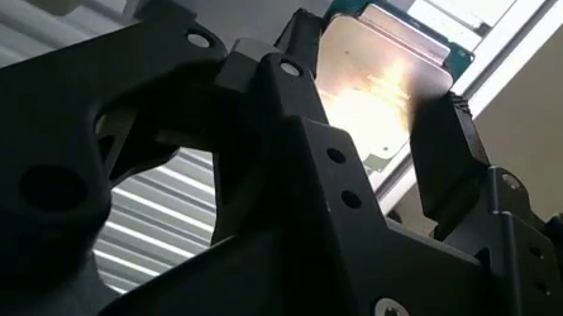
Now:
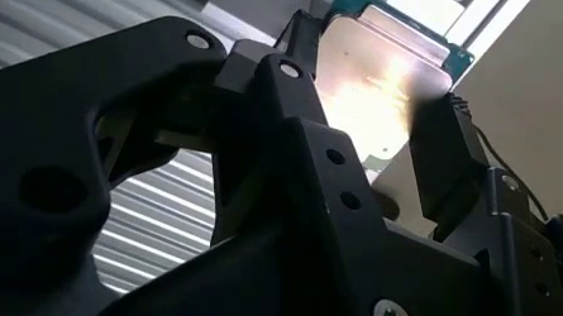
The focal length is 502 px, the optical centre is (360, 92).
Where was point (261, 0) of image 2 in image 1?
[248, 30]
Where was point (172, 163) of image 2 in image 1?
[152, 206]
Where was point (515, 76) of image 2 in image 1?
[522, 85]
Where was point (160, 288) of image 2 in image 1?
on the gripper
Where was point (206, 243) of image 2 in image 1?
hidden
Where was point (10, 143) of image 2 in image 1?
on the gripper
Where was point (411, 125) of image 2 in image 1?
on the gripper
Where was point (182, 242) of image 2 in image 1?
hidden
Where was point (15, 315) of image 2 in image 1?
on the gripper
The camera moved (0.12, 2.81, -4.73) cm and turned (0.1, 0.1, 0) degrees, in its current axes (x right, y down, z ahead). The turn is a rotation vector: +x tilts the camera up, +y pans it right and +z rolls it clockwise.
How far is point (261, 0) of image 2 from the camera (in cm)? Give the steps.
In image 1: (248, 30)
Lens distortion: small
Corrected for the turn = (248, 30) rotated by (-0.1, -0.1, 0) degrees = (247, 31)
Shift in y = 31 − 0 = 31 px
Pixels from centre = 31 − 92 = -61 px
Depth = (focal length × move down − pixels from centre × move ahead) ÷ shift = (502 × 2.81 − (-61) × (-4.73)) ÷ 31 = (1410.62 − 288.53) ÷ 31 = 1122.09 ÷ 31 = 36.2 cm
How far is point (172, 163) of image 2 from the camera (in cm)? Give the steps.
In image 1: (152, 206)
Lens distortion: small
Corrected for the turn = (152, 206) rotated by (-0.1, -0.1, 0) degrees = (151, 207)
Shift in y = 207 − 163 = 44 px
Pixels from centre = 207 − 92 = 115 px
Depth = (focal length × move down − pixels from centre × move ahead) ÷ shift = (502 × 2.81 − 115 × (-4.73)) ÷ 44 = (1410.62 − (-543.95)) ÷ 44 = 1954.57 ÷ 44 = 44.4 cm
